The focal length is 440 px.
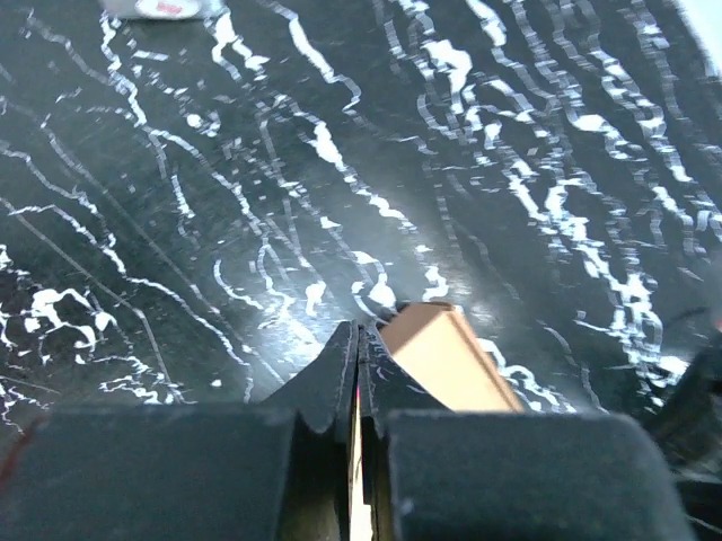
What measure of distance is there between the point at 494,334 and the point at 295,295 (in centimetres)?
15.6

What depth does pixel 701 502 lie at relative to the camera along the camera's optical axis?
0.687 ft

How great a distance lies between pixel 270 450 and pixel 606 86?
458 mm

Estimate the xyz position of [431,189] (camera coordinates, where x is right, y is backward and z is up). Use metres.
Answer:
(0.051, -0.324, 0.062)

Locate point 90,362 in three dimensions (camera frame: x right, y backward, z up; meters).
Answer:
(-0.153, -0.246, -0.050)

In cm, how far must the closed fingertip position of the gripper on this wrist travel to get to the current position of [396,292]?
16.3

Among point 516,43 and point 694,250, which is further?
point 694,250

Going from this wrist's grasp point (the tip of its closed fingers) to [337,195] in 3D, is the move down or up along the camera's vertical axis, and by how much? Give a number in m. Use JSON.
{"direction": "up", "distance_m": 0.073}

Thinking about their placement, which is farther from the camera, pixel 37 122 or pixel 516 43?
pixel 516 43

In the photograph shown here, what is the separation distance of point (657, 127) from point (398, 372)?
439 millimetres

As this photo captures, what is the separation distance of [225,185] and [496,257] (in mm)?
205

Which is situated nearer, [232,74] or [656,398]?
[232,74]

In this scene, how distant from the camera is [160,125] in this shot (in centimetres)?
26.4

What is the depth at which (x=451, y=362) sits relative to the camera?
26.4 cm

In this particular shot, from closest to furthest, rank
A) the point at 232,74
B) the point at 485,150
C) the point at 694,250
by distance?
1. the point at 232,74
2. the point at 485,150
3. the point at 694,250

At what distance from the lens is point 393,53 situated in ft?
1.05

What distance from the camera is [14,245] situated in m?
0.24

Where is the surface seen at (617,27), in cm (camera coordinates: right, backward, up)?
(23.3, -39.7, 22.6)

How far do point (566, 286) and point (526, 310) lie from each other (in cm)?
4.6

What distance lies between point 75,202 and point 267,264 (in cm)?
11.4

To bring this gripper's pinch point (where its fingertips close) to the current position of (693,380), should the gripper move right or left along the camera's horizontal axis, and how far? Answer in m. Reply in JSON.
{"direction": "right", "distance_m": 0.161}

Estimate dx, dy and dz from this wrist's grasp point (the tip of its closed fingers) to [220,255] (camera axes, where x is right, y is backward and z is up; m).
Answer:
(-0.086, -0.123, 0.031)

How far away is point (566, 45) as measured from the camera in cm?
37.5

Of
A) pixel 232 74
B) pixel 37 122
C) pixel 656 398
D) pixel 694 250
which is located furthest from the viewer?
pixel 694 250

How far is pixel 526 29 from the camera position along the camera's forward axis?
36.1cm

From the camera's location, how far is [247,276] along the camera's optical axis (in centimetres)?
27.7

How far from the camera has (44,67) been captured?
24.5 cm
